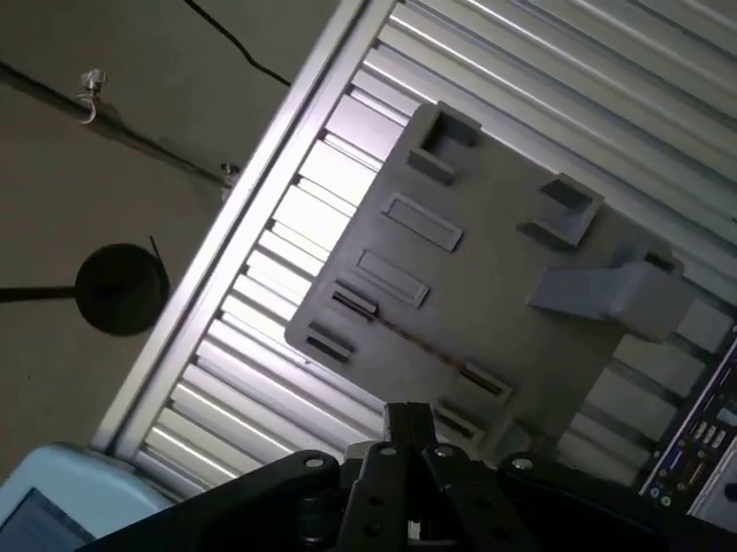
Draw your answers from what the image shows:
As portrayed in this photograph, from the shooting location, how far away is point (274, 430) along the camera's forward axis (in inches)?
13.70

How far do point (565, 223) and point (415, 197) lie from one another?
0.354ft

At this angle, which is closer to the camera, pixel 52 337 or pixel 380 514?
pixel 380 514

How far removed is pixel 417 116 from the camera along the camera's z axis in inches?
13.24

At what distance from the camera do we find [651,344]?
0.337 metres

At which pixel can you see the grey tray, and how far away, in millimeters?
[507, 259], 332 millimeters

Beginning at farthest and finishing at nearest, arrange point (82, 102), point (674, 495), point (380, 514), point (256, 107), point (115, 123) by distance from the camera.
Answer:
point (256, 107) > point (115, 123) > point (82, 102) > point (674, 495) > point (380, 514)

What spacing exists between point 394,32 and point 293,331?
23.7 cm

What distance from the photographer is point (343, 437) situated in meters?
0.346

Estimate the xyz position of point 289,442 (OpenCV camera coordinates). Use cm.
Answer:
(-6.1, 12.4, 34.7)

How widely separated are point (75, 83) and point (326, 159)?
45.96 inches

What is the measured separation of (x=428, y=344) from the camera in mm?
335

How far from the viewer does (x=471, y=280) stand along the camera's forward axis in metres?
0.333

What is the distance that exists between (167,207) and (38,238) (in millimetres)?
355

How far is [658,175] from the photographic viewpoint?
33.5cm

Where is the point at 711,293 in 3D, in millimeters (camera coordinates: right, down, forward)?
(255, 10, 335)

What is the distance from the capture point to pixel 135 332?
1.157m

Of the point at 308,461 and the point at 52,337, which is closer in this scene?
the point at 308,461
